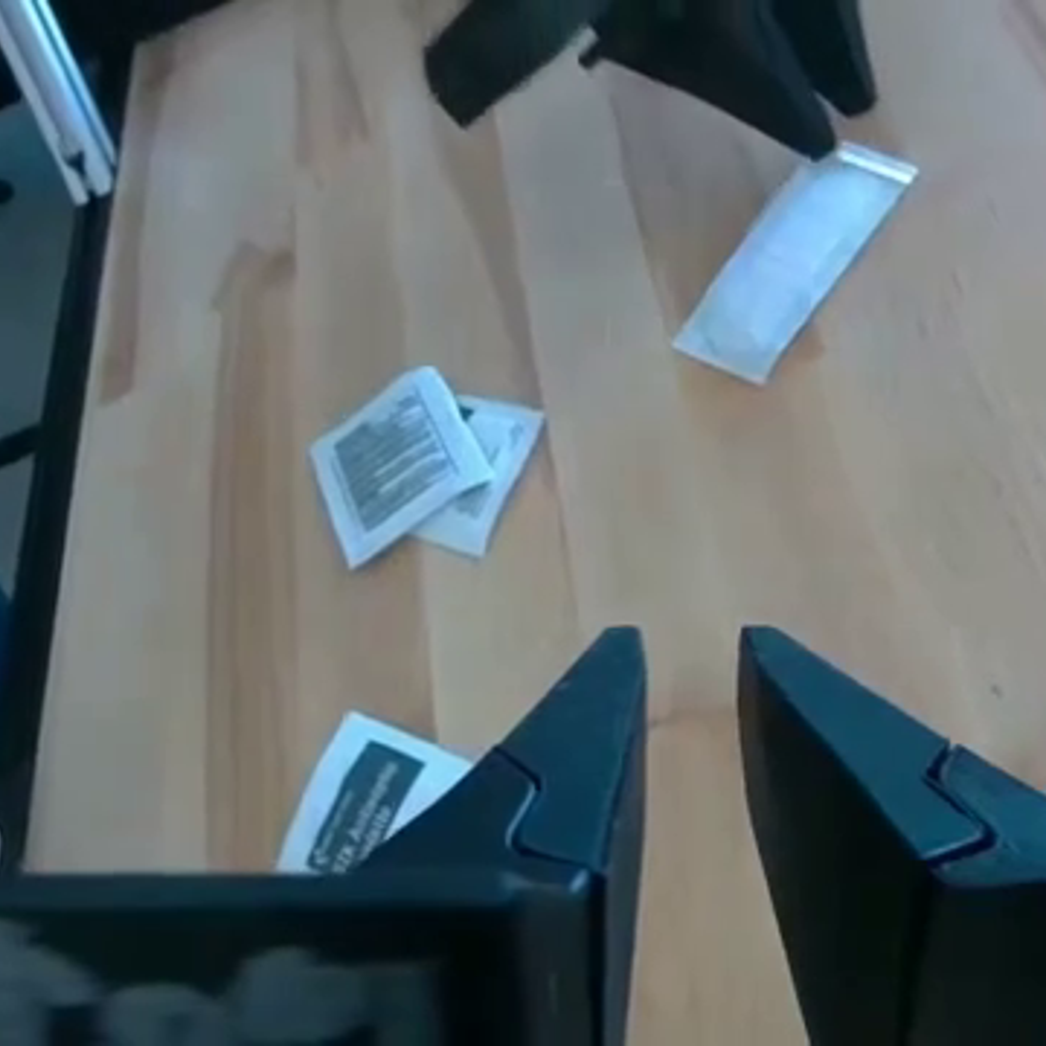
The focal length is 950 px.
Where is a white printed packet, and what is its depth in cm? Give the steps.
Location: (396, 460)
Edges: (326, 507), (459, 418)
Span in pixels = sqrt((459 - 326)^2 + (507 - 418)^2) = 160 px
Real span: about 5.2 cm
Depth = focal length * real span / span in pixels = 950 * 5.2 / 160 = 30.9 cm
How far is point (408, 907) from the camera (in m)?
0.034
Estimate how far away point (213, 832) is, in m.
0.268
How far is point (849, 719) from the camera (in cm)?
8.1
